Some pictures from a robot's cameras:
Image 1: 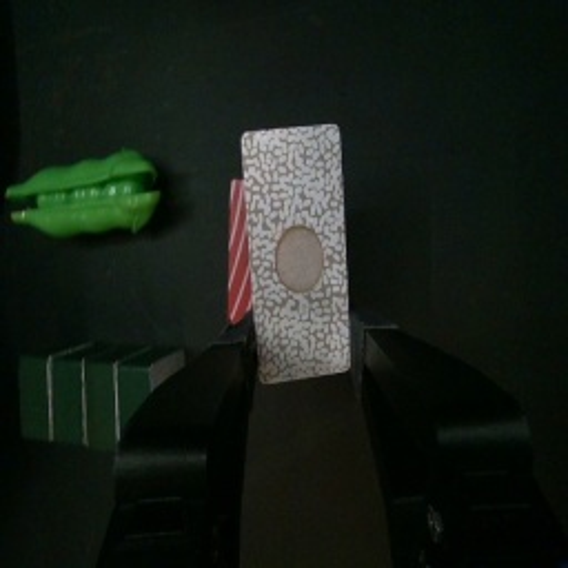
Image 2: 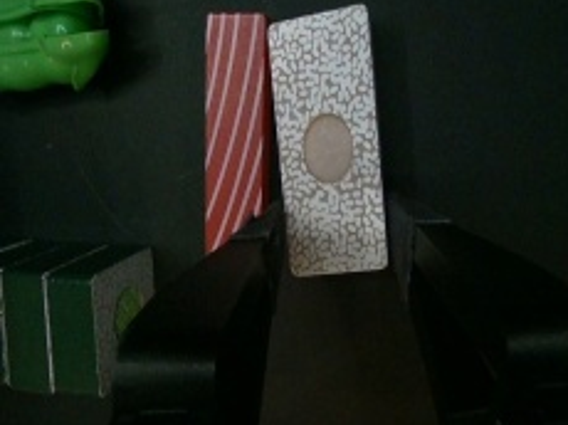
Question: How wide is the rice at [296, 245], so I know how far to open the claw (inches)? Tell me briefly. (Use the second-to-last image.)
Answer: It measures about 1.3 inches.

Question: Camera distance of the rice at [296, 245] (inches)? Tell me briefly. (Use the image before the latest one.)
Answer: The camera is 4.9 inches from the rice at [296, 245].

